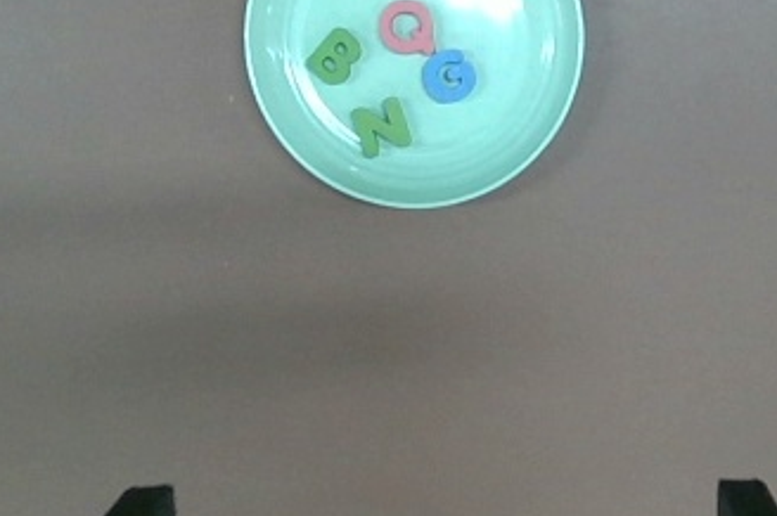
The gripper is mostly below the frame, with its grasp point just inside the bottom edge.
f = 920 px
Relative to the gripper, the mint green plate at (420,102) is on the left.
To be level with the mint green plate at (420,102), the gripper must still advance 0.41 metres.
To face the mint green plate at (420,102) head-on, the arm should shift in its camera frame up.
